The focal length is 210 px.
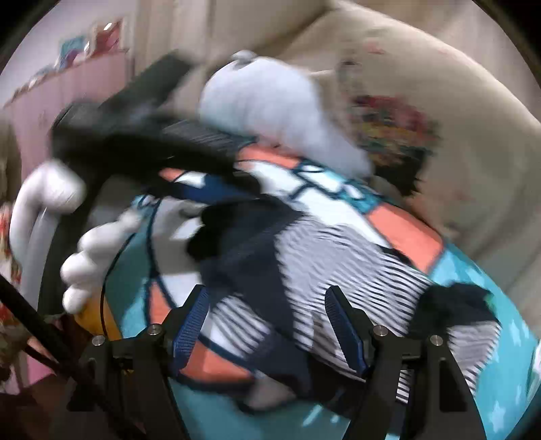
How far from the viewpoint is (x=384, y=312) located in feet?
0.50

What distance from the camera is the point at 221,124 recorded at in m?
0.44

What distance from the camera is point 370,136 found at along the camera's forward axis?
0.849ft

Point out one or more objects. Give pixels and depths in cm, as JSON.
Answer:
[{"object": "striped pants", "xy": [338, 267], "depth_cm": 17.9}]

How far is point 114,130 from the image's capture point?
0.07m

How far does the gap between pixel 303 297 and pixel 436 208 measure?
259mm

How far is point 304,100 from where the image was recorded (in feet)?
0.99

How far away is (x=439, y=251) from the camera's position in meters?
0.23

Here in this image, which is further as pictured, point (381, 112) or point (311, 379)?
point (381, 112)

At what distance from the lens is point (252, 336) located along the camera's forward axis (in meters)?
0.13

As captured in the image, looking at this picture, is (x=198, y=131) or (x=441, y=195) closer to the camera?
(x=198, y=131)

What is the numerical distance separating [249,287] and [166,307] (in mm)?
72

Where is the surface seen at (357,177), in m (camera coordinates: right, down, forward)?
(0.159, -0.098, 0.334)

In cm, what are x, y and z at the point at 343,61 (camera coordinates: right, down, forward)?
(11.5, -26.1, 21.9)

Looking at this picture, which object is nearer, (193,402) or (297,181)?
(193,402)

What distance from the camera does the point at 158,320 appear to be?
138 mm

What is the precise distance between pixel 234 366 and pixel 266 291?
0.201 feet

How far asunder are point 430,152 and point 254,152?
0.32 m
